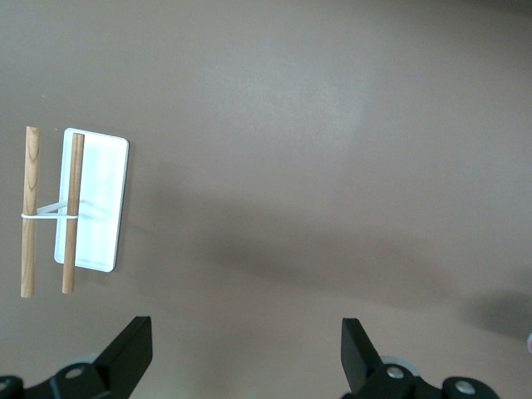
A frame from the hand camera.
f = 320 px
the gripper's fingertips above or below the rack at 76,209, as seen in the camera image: below
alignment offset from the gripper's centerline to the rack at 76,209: left by 25.9 cm, up by 2.9 cm
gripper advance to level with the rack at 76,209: 28.5 cm
